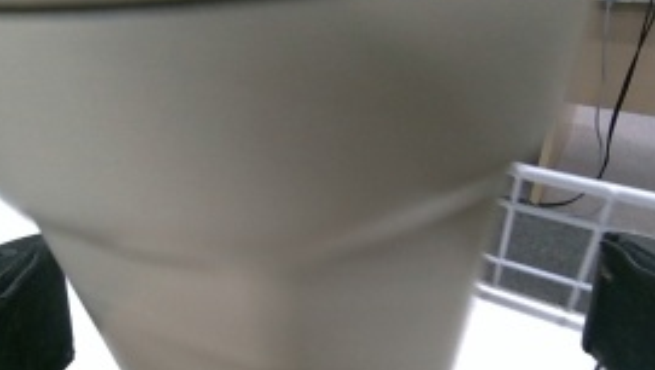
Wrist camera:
Between the surface at (648, 88) and the surface at (586, 143), how far is it? Roughly is fine. Answer: 1 foot
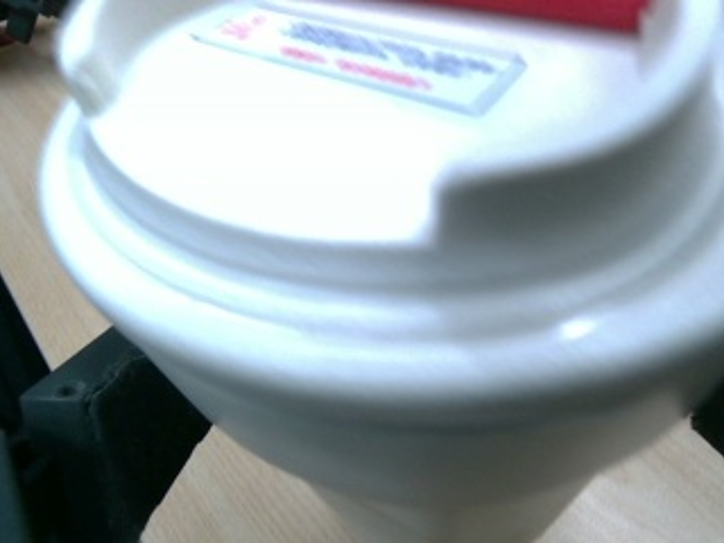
Between the surface at (1, 134) and the surface at (281, 521), how far is it? Roughly is fine. Answer: 1 foot
